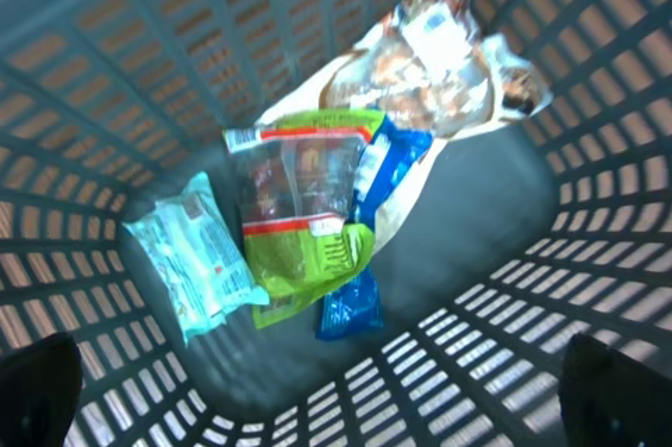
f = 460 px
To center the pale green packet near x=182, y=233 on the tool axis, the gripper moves 0.109 meters left and 0.121 meters down.
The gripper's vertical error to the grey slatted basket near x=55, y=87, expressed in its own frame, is 0.019 meters up.
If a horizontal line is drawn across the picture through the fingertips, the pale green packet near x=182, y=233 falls above it.
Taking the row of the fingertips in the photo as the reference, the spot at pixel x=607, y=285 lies above it.
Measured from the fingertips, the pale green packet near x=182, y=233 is 0.305 meters away.
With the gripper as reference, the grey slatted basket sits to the left.
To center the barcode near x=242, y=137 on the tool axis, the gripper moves 0.061 meters left and 0.052 meters down.
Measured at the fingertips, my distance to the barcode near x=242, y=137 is 0.314 meters.
